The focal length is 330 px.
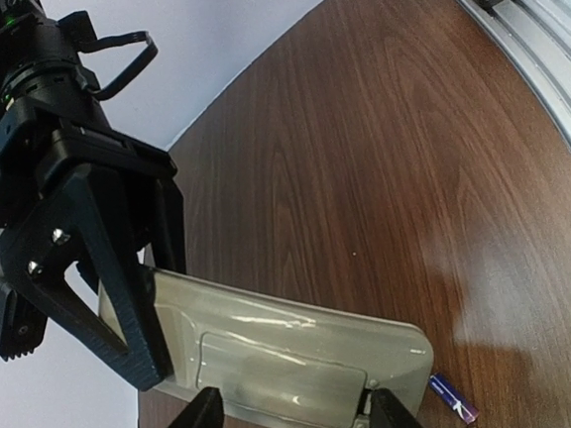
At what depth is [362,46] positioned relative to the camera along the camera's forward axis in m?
0.365

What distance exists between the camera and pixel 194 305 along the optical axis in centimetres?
10.8

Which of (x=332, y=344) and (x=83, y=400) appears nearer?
(x=332, y=344)

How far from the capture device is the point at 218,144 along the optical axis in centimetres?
55.4

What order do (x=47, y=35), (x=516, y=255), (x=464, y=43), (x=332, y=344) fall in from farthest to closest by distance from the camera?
1. (x=464, y=43)
2. (x=516, y=255)
3. (x=47, y=35)
4. (x=332, y=344)

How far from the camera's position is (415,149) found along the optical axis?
26.9cm

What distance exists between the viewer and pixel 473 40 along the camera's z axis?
0.252 metres

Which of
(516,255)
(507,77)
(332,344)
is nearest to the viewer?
(332,344)

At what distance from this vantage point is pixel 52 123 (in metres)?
0.094

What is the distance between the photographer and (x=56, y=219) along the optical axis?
3.82 inches

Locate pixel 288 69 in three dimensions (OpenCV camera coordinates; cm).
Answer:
(0.4, -21.5, 46.6)

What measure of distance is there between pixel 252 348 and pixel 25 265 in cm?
9.3

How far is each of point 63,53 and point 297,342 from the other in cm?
17.7

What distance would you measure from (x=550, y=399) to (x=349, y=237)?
210 mm

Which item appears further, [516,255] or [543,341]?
[516,255]

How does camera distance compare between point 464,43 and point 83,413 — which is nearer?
point 464,43

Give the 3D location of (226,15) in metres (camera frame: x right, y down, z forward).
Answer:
(-0.109, -0.366, 0.535)

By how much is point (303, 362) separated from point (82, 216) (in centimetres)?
8.6

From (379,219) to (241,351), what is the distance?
0.663ft

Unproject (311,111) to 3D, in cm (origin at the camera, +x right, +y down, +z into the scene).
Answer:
(3.1, -12.5, 39.2)

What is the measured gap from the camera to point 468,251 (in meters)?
0.211

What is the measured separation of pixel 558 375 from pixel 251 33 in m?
0.660

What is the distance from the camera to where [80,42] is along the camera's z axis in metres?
0.161
